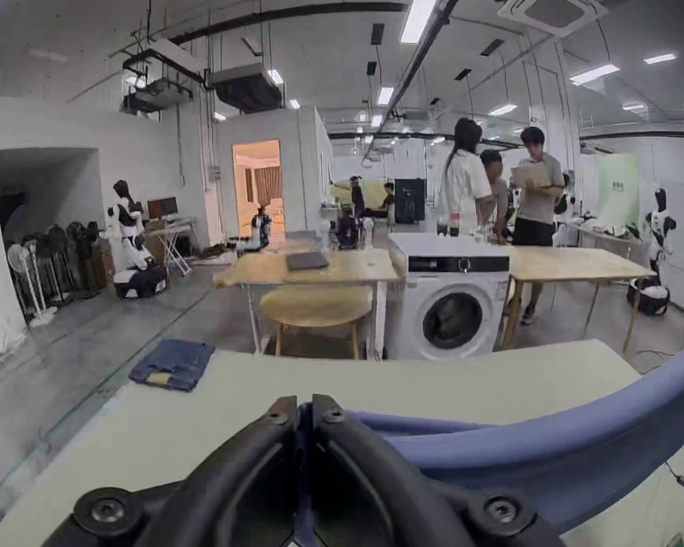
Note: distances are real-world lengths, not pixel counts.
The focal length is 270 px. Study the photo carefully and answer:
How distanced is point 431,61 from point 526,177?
7.320 m

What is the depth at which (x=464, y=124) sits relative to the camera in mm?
1727

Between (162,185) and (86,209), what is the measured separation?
5.821ft

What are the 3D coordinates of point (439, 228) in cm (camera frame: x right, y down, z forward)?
(64.7, -29.0, 173.7)

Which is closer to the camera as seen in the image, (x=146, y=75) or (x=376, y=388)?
(x=376, y=388)

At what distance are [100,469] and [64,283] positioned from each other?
468.3cm

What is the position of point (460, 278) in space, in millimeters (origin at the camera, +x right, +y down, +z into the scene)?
(597, 23, 1307)

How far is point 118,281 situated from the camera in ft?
8.722

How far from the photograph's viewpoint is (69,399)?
1128 mm

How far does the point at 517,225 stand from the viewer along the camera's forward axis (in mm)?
2211

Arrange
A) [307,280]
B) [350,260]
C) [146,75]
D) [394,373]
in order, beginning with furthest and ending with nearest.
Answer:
1. [146,75]
2. [350,260]
3. [307,280]
4. [394,373]

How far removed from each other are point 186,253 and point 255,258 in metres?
4.071

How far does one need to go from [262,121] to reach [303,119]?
94.0cm

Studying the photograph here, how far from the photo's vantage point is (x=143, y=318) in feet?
7.790

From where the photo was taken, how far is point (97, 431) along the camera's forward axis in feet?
1.522

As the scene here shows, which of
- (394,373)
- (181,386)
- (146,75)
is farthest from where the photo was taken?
(146,75)

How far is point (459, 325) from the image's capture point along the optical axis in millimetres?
1460

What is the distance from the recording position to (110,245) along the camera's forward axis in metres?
3.395

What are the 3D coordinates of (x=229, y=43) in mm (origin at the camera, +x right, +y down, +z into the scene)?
(-2464, -5663, 4743)

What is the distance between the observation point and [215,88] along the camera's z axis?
393.8 cm

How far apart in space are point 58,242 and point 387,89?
23.689ft

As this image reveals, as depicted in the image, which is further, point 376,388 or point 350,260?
point 350,260

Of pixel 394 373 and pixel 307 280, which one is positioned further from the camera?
pixel 307 280
